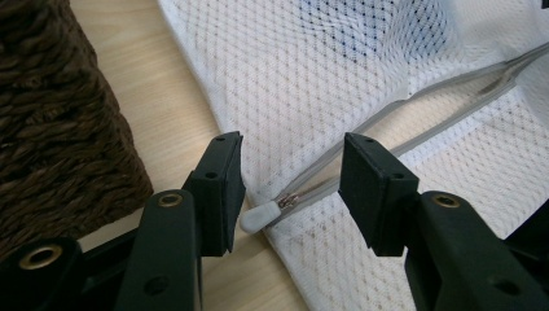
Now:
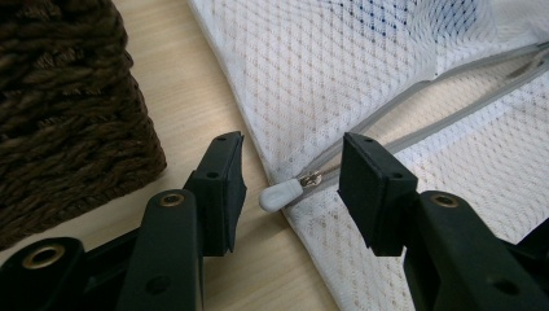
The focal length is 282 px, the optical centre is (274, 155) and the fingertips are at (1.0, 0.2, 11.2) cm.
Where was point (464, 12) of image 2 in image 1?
[432, 35]
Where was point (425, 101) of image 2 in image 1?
[400, 120]
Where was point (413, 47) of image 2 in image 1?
[383, 72]
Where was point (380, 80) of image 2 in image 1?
[352, 105]
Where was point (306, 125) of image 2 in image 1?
[283, 149]
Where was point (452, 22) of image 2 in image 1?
[422, 45]
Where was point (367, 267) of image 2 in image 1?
[343, 283]
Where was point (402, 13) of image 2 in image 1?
[372, 41]
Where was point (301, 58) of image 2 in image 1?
[278, 86]
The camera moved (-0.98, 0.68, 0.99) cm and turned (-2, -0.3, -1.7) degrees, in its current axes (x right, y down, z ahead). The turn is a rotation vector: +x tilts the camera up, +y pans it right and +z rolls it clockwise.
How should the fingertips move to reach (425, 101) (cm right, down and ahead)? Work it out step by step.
Same point in image 1: (400, 120)
Lens distortion: small
Corrected for the turn = (400, 120) rotated by (2, 0.3, 1.7) degrees = (404, 114)
Parallax in x = 404 - 425 = -21 px
Pixels from centre = 404 - 274 = 130 px
Depth = (focal length × move right - pixels from centre × move ahead) / parallax = (282 × (-0.98) - 130 × 0.99) / (-21) = (-276.36 - 128.7) / (-21) = -405.06 / (-21) = 19.3 cm
Right of the camera = (x - centre x) × depth / focal length = (425 - 274) × 19.3 / 282 = 10.3 cm
Down from the camera = (y - centre y) × depth / focal length = (101 - 155) × 19.3 / 282 = -3.7 cm
From the fingertips = (right, down, depth) - fingertips = (10.3, -3.7, 19.3) - (1.0, 0.2, 11.2) = (9.3, -3.9, 8.1) cm
Between the fingers? no
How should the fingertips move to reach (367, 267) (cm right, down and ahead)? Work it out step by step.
Same point in image 1: (343, 283)
Lens distortion: small
Corrected for the turn = (343, 283) rotated by (2, 0.3, 1.7) degrees = (340, 273)
Parallax in x = 340 - 367 = -27 px
Pixels from centre = 340 - 274 = 66 px
Depth = (focal length × move right - pixels from centre × move ahead) / parallax = (282 × (-0.98) - 66 × 0.99) / (-27) = (-276.36 - 65.34) / (-27) = -341.7 / (-27) = 12.7 cm
Right of the camera = (x - centre x) × depth / focal length = (367 - 274) × 12.7 / 282 = 4.2 cm
Down from the camera = (y - centre y) × depth / focal length = (267 - 155) × 12.7 / 282 = 5.0 cm
From the fingertips = (right, down, depth) - fingertips = (4.2, 5.0, 12.7) - (1.0, 0.2, 11.2) = (3.2, 4.8, 1.5) cm
Between the fingers? no
